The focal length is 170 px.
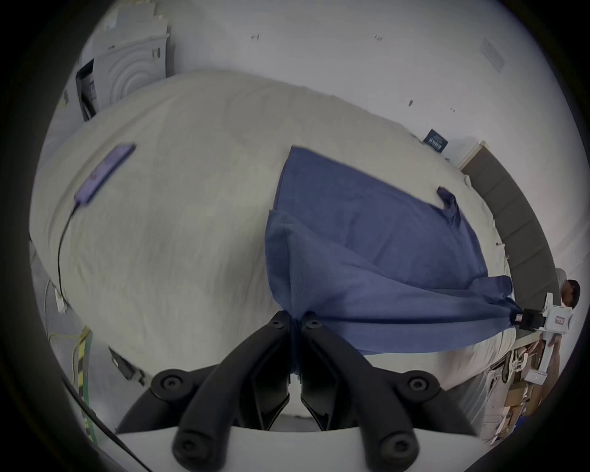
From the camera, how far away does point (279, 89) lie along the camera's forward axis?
1.789ft

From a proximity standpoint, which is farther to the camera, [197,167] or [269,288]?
[197,167]

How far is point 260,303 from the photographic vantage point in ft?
0.55

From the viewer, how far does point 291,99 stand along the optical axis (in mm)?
485

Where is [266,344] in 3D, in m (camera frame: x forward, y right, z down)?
(0.072, -0.014, 0.051)

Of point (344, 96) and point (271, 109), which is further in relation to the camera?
point (344, 96)

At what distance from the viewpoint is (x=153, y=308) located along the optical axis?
0.429ft

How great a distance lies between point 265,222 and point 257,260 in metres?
0.05

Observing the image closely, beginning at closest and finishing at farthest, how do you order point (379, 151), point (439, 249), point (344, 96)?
point (439, 249) < point (379, 151) < point (344, 96)

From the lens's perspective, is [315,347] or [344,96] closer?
[315,347]

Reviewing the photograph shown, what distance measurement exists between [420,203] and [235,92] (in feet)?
2.13

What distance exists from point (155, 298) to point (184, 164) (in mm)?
209

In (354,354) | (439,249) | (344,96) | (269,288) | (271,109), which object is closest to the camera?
(354,354)

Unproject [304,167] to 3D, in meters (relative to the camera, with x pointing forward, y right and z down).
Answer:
(0.278, 0.015, -0.117)

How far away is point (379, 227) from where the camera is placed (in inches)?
9.93

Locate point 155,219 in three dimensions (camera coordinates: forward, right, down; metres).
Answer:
(0.177, -0.180, -0.023)

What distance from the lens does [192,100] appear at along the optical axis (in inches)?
13.81

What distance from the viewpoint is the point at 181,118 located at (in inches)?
11.59

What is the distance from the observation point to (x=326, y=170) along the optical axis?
28.7cm

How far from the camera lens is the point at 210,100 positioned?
365mm

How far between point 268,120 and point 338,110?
376 mm

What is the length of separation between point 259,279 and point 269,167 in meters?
0.18

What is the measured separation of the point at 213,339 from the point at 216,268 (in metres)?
0.07
